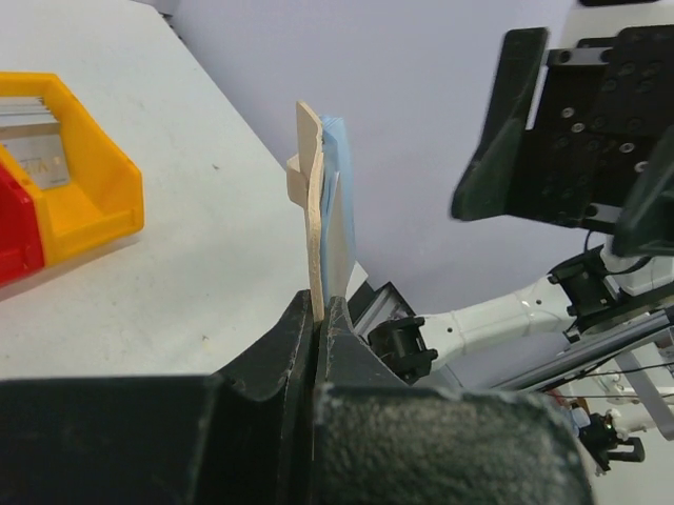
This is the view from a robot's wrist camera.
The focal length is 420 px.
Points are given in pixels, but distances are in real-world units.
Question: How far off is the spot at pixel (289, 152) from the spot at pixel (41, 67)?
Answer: about 17.2 in

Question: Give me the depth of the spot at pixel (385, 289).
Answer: about 33.8 in

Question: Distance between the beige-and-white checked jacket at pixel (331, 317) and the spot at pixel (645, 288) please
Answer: I don't see a beige-and-white checked jacket.

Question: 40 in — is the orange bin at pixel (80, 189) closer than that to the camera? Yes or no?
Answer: yes

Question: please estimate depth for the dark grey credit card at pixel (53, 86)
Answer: I can't tell, because I don't see any dark grey credit card.

